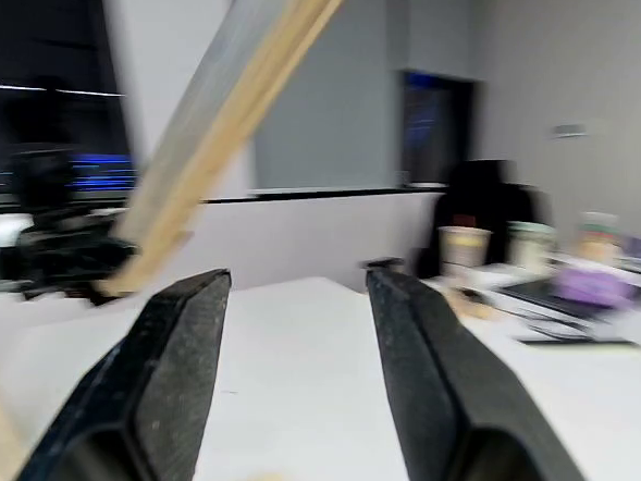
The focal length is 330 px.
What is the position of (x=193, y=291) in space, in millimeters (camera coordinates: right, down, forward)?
(-29, 12, 74)

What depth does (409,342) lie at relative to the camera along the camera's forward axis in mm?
67

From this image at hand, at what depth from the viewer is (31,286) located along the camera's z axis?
0.265 m

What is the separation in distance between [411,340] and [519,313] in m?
0.771

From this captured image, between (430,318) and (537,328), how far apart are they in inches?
28.48

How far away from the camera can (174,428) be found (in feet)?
0.198

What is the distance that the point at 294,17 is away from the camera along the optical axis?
174 millimetres

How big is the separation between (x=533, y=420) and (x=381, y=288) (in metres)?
0.042

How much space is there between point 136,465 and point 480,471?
0.056 meters

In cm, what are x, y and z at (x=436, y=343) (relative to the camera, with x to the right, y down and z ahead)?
(2.2, 1.9, 6.1)

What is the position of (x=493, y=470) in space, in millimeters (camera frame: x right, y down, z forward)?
(28, 37, 52)

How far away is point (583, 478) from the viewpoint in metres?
0.044

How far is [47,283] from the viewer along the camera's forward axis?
0.260 m

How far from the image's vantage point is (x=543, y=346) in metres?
0.581

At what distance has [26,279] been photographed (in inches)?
10.47

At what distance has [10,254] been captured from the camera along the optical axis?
267 mm

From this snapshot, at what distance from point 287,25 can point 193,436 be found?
0.186m
